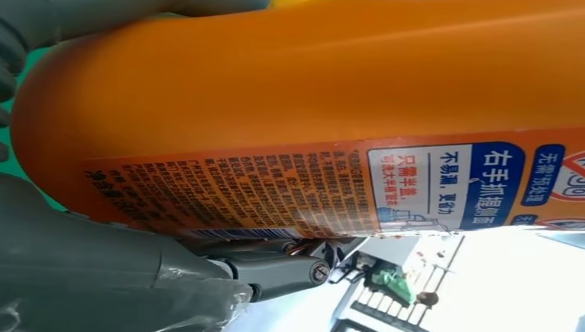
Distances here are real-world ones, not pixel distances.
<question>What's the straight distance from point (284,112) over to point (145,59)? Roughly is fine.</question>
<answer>37 millimetres.</answer>
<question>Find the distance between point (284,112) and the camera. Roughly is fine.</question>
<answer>82 millimetres.</answer>
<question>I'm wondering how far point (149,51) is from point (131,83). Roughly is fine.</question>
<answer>9 millimetres.</answer>
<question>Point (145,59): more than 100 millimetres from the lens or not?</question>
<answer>No.</answer>
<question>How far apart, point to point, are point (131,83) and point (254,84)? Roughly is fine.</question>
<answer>31 millimetres.</answer>
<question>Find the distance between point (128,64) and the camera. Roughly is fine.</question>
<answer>87 millimetres.</answer>
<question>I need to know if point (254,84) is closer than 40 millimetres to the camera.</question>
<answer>No.</answer>
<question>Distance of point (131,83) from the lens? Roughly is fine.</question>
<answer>87 millimetres.</answer>
